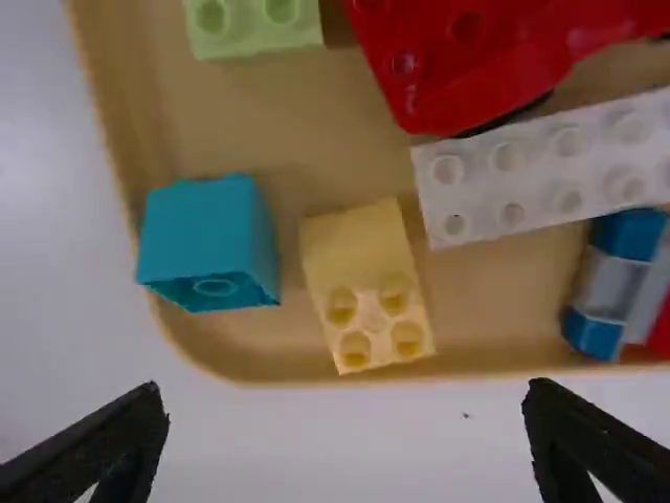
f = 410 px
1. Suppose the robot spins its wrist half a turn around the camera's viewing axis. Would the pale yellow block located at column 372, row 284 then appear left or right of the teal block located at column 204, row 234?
Left.
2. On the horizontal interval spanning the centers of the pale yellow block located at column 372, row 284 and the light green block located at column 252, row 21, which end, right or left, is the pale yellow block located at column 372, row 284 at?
Right.
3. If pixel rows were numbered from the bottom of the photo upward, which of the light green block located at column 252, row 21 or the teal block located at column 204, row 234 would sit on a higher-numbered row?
The light green block.
